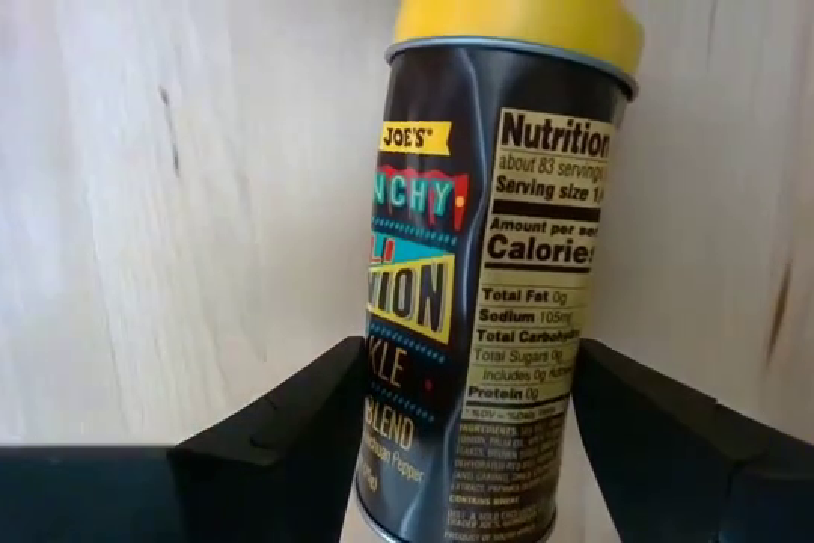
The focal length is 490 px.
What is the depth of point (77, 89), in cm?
12.9
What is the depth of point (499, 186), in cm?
7.8
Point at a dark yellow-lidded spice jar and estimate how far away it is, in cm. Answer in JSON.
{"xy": [490, 287], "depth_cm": 8.1}
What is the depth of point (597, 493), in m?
0.145
